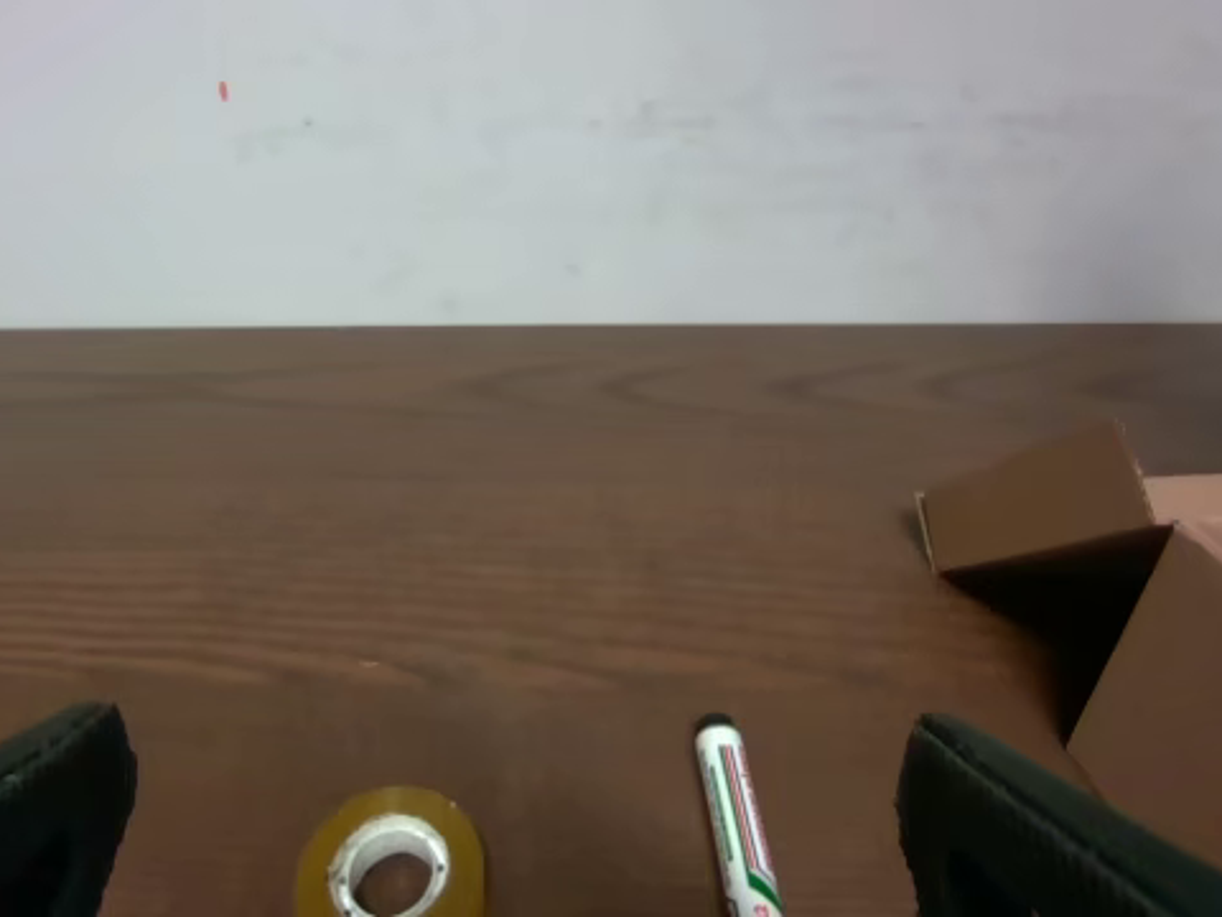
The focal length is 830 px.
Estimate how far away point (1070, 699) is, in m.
0.309
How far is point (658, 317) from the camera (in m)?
0.589
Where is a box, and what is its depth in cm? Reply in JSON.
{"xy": [1195, 734], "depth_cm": 22.4}
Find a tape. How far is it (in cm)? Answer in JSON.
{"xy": [395, 818], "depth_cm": 25.2}
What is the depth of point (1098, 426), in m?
0.271
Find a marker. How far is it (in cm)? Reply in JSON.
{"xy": [719, 747], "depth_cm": 27.5}
